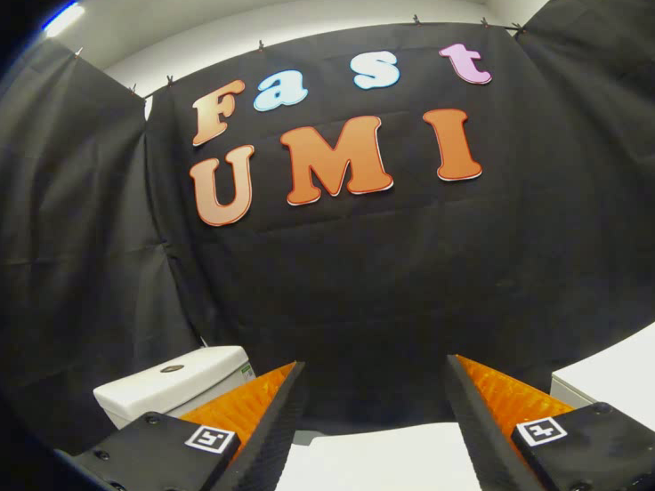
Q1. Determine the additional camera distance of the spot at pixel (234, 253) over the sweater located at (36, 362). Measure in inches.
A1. Not in frame.

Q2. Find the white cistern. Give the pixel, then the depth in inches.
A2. (175, 389), 15.7 in

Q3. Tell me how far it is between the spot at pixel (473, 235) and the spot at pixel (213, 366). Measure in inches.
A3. About 36.2 in.

